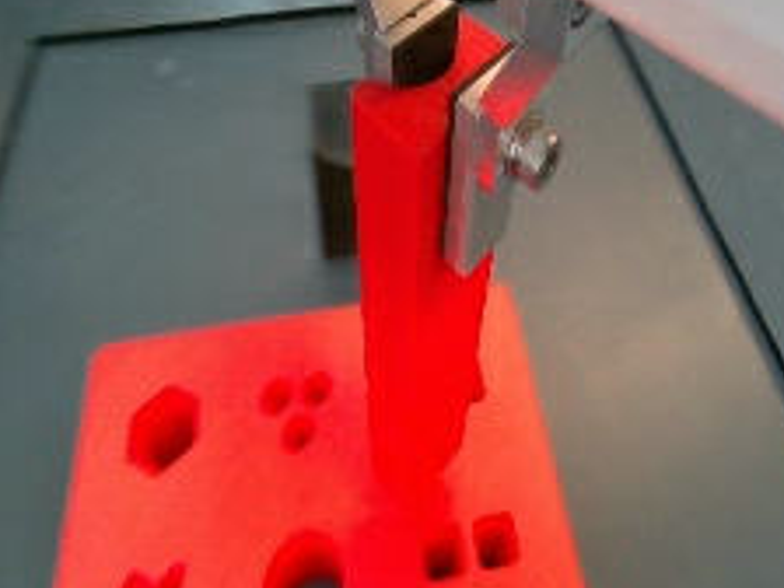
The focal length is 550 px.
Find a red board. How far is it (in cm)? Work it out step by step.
Pixel: (218, 470)
Edge pixels: (68, 526), (565, 526)
Size in pixels = 565 - 68 = 497 px
Real size ≈ 22.8 cm
Distance = focal length · real size / size in pixels = 550 · 22.8 / 497 = 25.2 cm
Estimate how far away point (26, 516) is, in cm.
30.1
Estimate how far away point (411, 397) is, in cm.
18.3
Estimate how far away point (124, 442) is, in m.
0.27
